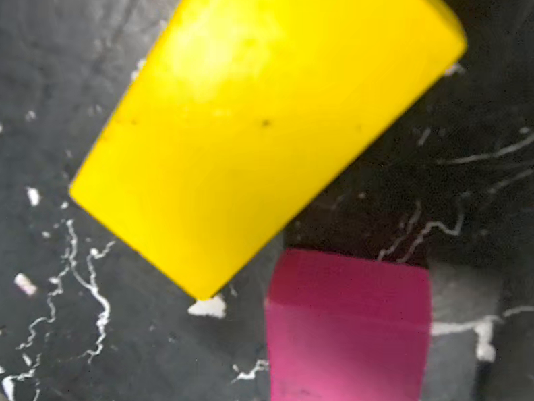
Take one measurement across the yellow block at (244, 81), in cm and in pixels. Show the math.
Physical size ≈ 2.9 cm
Opposite edges: (175, 12), (337, 174)
Apparent size = √((337 − 175)² + (174 − 12)²) = 229 px
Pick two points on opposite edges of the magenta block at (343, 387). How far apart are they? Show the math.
Physical size ≈ 2.8 cm
Opposite edges: (270, 377), (418, 399)
Apparent size = √((418 − 270)² + (399 − 377)²) = 150 px
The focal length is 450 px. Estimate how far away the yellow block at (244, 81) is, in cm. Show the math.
Distance = focal length × physical size ÷ apparent size = 450 × 2.9 ÷ 229 = 5.7 cm
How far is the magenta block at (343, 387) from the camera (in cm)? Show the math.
Distance = focal length × physical size ÷ apparent size = 450 × 2.8 ÷ 150 = 8.4 cm
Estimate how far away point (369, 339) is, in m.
0.078
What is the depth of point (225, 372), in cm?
11.4
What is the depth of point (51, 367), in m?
0.129
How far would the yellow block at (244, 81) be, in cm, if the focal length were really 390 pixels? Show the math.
Distance = focal length × physical size ÷ apparent size = 390 × 2.9 ÷ 229 = 4.9 cm
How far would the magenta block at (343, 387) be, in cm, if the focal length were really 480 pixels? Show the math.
Distance = focal length × physical size ÷ apparent size = 480 × 2.8 ÷ 150 = 9.0 cm
